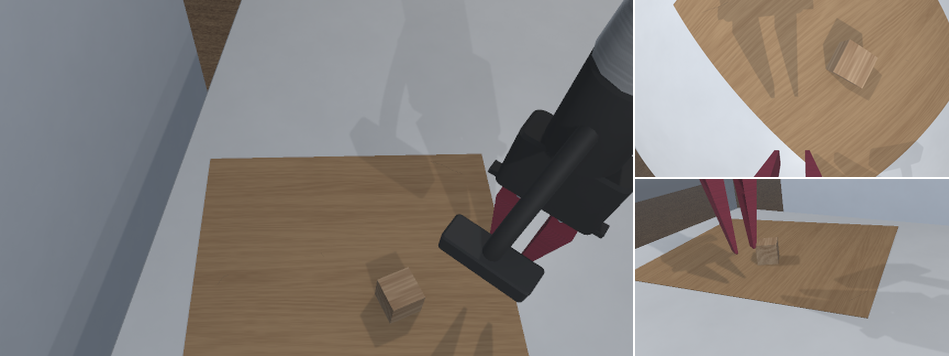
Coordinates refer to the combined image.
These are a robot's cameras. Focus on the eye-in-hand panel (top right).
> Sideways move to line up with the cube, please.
5.5cm to the right
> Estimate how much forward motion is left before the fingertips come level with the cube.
2.7cm
